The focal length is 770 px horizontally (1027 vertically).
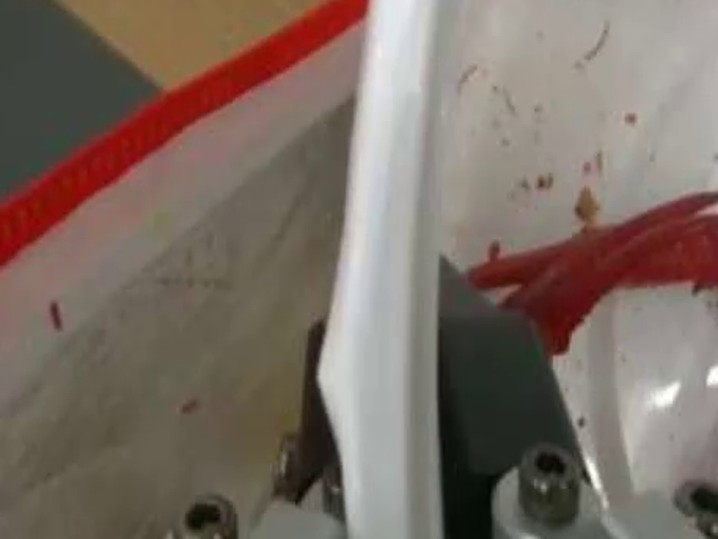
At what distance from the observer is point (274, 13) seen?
0.505 meters

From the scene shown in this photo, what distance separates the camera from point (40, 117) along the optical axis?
0.437 m

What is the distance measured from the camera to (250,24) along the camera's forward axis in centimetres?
49.8

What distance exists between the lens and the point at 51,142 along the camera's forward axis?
1.415 ft

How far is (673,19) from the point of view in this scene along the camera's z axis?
17.5 cm

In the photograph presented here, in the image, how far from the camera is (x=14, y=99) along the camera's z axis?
43.7cm

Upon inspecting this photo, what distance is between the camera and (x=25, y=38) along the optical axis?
45.5 cm

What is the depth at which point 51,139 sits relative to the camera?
0.431 meters
